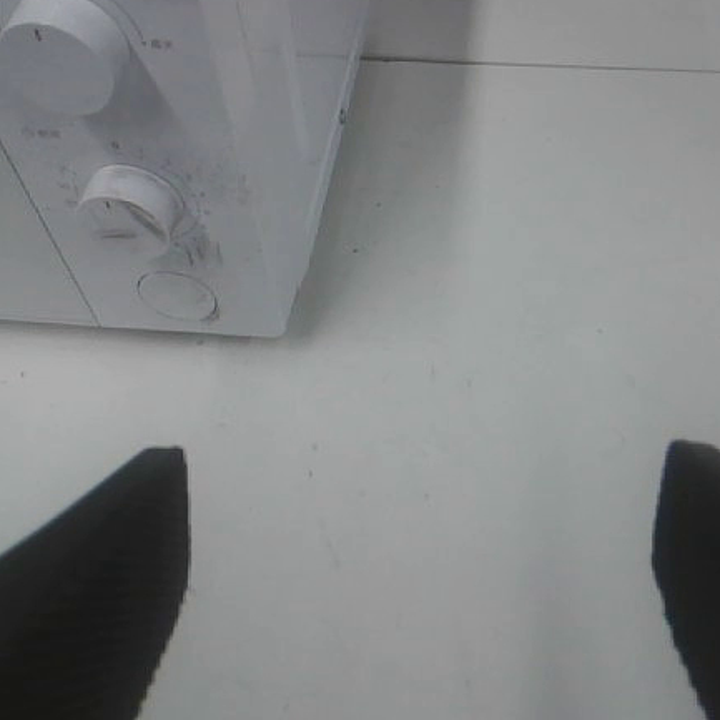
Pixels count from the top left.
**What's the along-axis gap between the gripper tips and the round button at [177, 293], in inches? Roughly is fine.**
Roughly 10 in ahead of the tips.

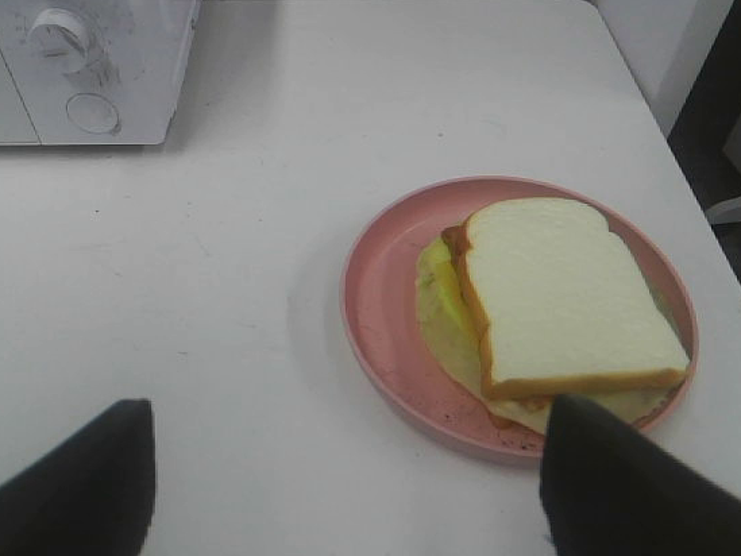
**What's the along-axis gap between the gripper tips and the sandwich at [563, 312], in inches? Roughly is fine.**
Roughly 9 in ahead of the tips.

